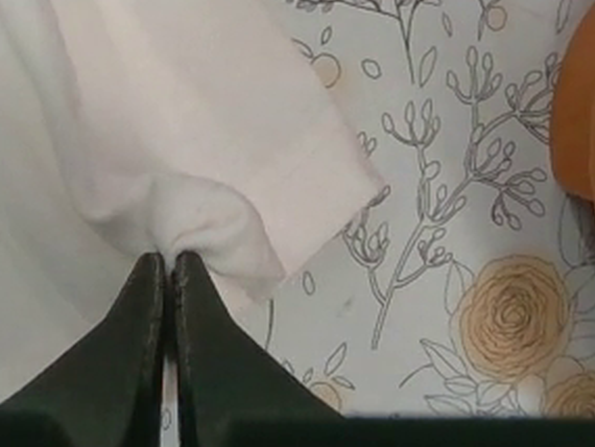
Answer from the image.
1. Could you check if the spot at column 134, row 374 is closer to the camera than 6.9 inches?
yes
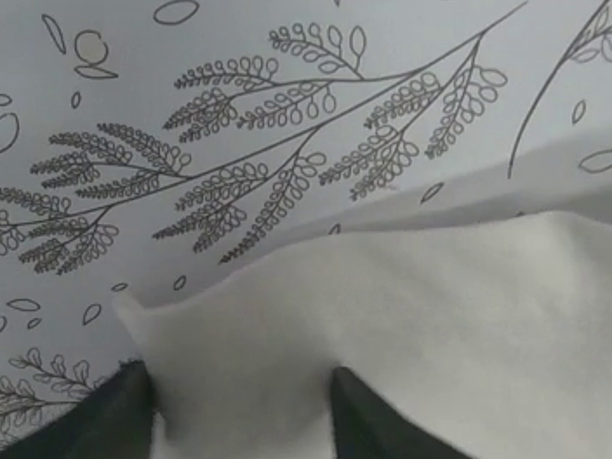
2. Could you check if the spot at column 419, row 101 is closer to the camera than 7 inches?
yes
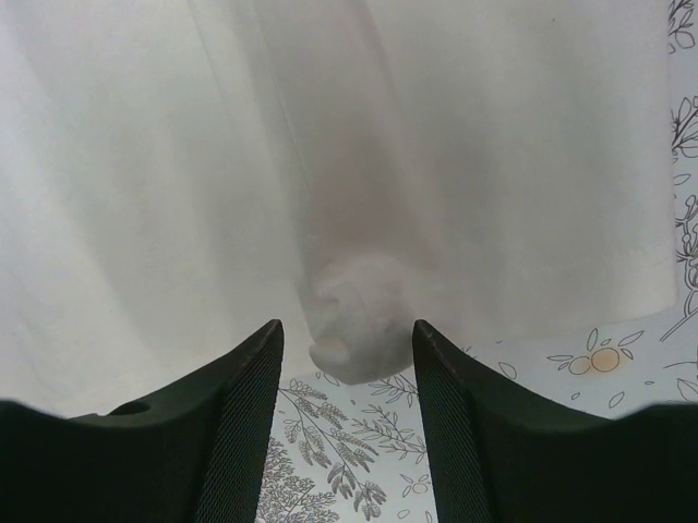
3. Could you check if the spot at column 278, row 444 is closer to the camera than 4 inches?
no
